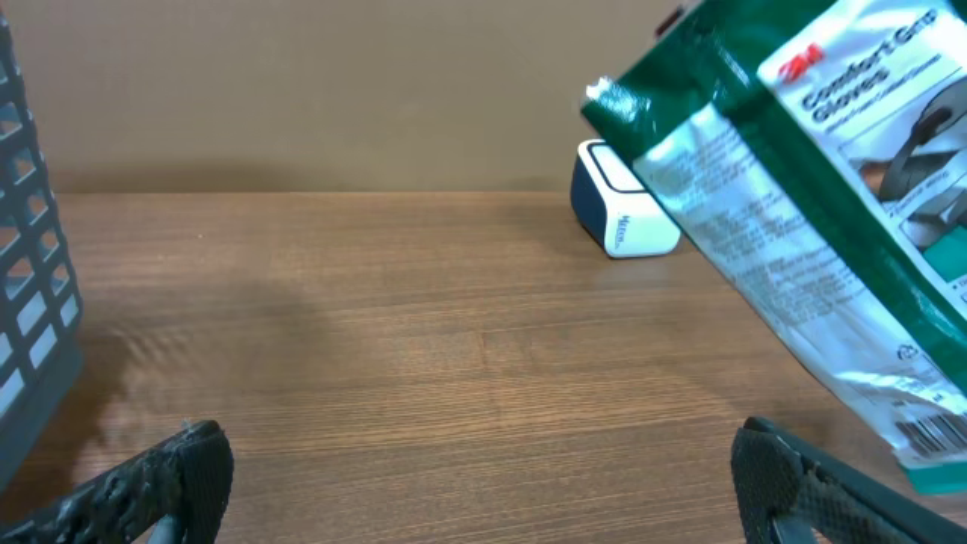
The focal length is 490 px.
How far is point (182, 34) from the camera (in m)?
0.477
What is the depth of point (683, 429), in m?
0.316
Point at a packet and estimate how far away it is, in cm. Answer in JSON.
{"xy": [780, 121], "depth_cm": 20.2}
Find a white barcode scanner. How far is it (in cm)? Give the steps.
Pixel: (623, 218)
Edges: (576, 161), (653, 254)
Apparent size = sqrt((653 - 576)**2 + (254 - 161)**2) = 121 px
Actual size ~ 12.7 cm
Depth = focal length * actual size / apparent size = 490 * 12.7 / 121 = 51.4 cm
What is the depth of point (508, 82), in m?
0.558
